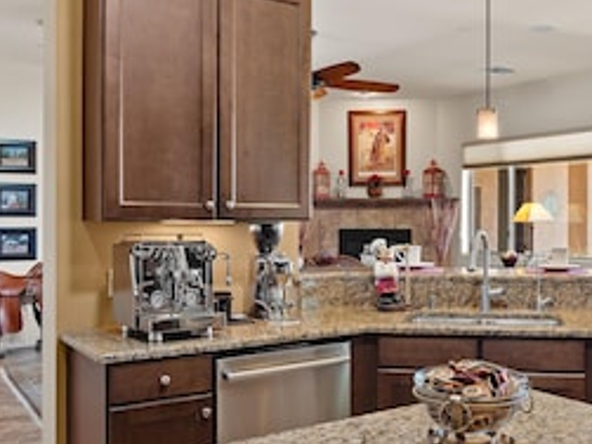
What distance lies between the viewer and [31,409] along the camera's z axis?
17.9ft

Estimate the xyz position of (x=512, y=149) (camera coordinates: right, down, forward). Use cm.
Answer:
(258, -85, 822)

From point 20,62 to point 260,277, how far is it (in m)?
5.56

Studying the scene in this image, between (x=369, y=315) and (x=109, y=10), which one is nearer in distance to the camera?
(x=109, y=10)

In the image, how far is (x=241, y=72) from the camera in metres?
3.18

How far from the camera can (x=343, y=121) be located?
9392 mm

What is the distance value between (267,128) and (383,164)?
6.00 meters

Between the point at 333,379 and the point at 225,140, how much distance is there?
1.10 meters

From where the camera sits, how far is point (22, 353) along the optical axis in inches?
303

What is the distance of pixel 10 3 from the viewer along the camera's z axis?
19.1 ft

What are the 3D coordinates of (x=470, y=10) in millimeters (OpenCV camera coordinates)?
(1359, -1628, 5407)

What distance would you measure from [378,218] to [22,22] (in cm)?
452

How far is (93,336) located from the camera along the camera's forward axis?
9.94ft

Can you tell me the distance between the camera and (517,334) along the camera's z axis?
2.94 metres

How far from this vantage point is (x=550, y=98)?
25.1ft

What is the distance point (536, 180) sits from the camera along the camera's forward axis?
8.21 meters

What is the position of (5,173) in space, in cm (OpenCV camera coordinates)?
(-283, -49, 803)

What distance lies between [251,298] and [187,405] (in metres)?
0.84

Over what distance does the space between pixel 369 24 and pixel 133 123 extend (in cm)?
349
